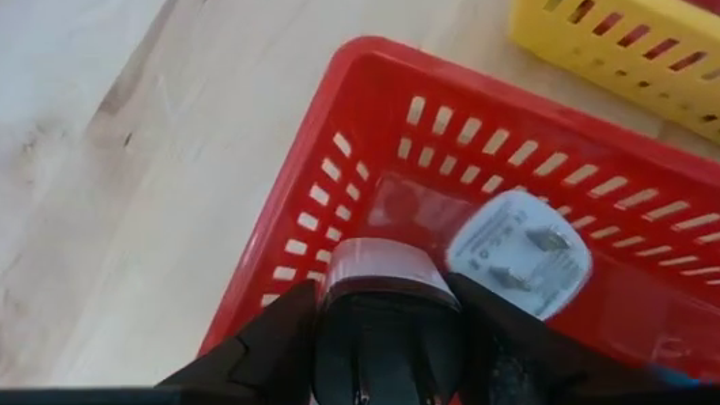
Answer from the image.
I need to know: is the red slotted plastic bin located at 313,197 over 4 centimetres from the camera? Yes.
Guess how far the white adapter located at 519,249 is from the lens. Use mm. 107 millimetres.
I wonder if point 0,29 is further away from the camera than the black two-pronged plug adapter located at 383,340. Yes.
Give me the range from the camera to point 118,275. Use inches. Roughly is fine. 6 inches.
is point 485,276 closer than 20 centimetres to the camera Yes.
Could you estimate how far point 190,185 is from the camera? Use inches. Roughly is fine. 6 inches.
